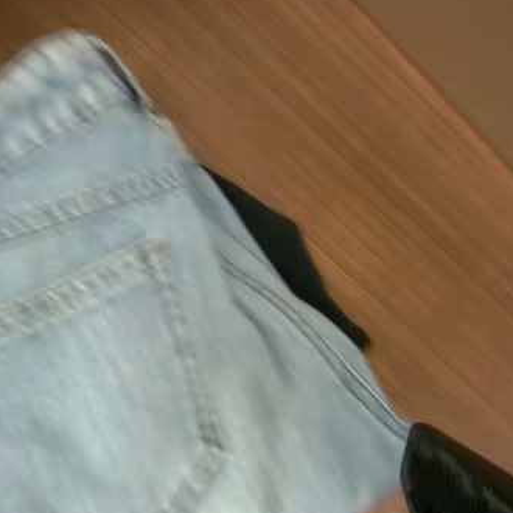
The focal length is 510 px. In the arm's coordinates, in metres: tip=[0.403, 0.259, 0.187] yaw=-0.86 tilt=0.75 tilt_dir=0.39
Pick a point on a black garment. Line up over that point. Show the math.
Black garment: at (282, 254)
Going straight down, the gripper lands at: (93, 413)
Error right in the image ≈ 0.118 m
Error up in the image ≈ 0.104 m
Image right, in the arm's axes = (cos(yaw), sin(yaw)) = (cos(-0.86), sin(-0.86)) = (0.652, -0.758)
Image up, in the arm's axes = (-sin(yaw), cos(yaw)) = (0.758, 0.652)
Move = error right × image right + error up × image up = 0.118 × (0.652, -0.758) + 0.104 × (0.758, 0.652) = (0.156, -0.022) m
Target = tip + move = (0.403, 0.259) + (0.156, -0.022) = (0.559, 0.237) m
Length of the move = √(0.156² + (-0.022)²) = 0.158 m
Lined up to begin with (within 0.02 m)? 0.158 ≥ 0.02, so no
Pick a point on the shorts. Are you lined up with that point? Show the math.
Shorts: at (42, 347)
Going straight down, the gripper lands at: (93, 413)
Error right in the image ≈ -0.030 m
Error up in the image ≈ 0.035 m
Image right, in the arm's axes = (cos(yaw), sin(yaw)) = (cos(-0.86), sin(-0.86)) = (0.652, -0.758)
Image up, in the arm's axes = (-sin(yaw), cos(yaw)) = (0.758, 0.652)
Move = error right × image right + error up × image up = -0.030 × (0.652, -0.758) + 0.035 × (0.758, 0.652) = (0.007, 0.046) m
Target = tip + move = (0.403, 0.259) + (0.007, 0.046) = (0.410, 0.305) m
Length of the move = √(0.007² + 0.046²) = 0.047 m
Lined up (within 0.02 m)? 0.047 ≥ 0.02, so no
